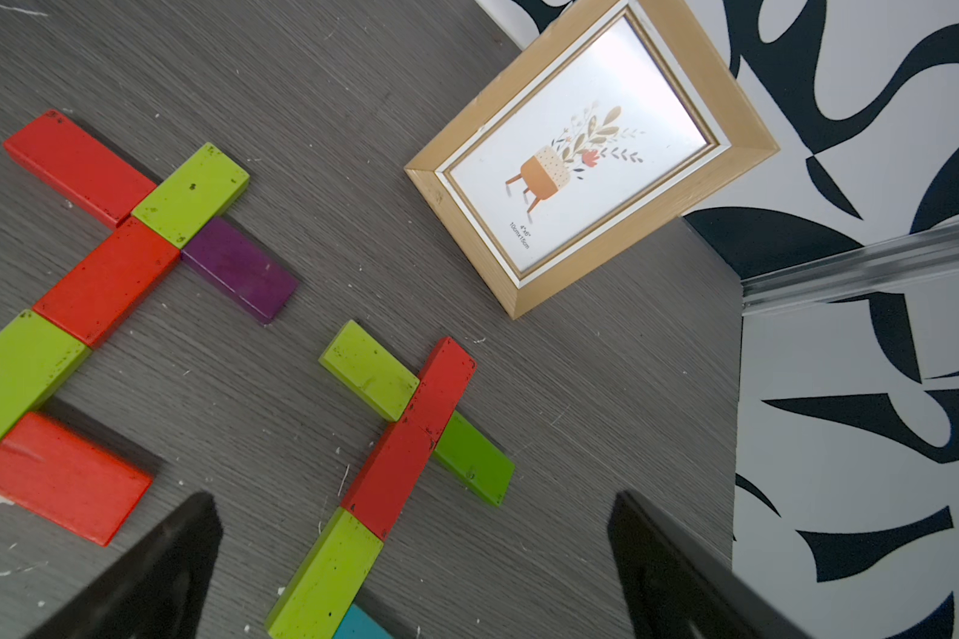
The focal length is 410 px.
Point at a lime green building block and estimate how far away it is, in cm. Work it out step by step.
Location: (308, 612)
Edges: (299, 567), (352, 601)
Apparent size = sqrt((352 - 299)^2 + (601 - 567)^2) = 63 px
Actual size: about 3.3 cm
Depth = focal length * actual size / apparent size = 410 * 3.3 / 63 = 21.5 cm
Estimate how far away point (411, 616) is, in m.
0.237
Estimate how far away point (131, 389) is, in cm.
20.6
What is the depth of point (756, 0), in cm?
37.2
